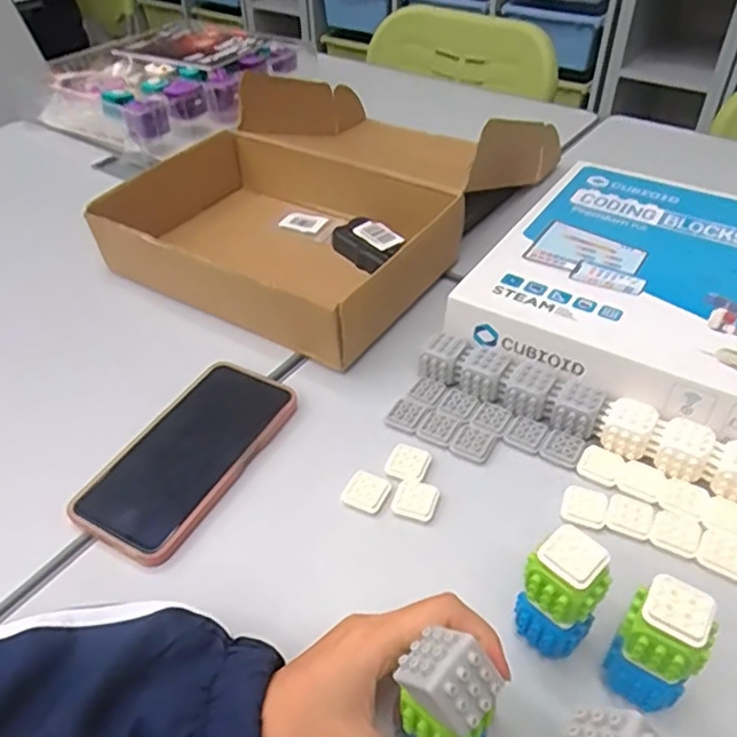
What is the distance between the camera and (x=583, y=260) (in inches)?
21.41

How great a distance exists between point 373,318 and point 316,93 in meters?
0.406

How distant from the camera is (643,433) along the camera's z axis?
0.438m

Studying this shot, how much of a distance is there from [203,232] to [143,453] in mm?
322

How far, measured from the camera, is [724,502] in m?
0.422

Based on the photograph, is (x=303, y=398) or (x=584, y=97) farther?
(x=584, y=97)

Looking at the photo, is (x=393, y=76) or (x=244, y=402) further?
(x=393, y=76)

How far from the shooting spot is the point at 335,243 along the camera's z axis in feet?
2.140

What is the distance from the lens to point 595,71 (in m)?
1.707

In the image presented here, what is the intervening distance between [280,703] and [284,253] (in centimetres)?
47.7

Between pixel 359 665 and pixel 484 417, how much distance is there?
0.233m

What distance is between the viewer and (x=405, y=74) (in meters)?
1.170

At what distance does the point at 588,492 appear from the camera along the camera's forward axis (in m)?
0.434

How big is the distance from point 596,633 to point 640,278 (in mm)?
287

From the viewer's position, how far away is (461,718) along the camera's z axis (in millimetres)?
255

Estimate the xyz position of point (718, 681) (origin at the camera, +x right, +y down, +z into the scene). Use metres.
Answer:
(0.187, 0.168, 0.345)

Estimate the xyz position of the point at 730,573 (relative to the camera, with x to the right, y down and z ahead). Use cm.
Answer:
(21.9, 12.4, 38.9)

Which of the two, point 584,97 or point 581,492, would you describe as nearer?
point 581,492

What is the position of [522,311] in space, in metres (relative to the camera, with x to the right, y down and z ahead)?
(0.119, -0.044, 0.498)

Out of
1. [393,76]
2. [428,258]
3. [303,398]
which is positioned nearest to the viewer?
[303,398]

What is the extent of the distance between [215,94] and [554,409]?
657 millimetres

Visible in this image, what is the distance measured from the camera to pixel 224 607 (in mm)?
399

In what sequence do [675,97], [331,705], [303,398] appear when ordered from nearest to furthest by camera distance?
[331,705] < [303,398] < [675,97]
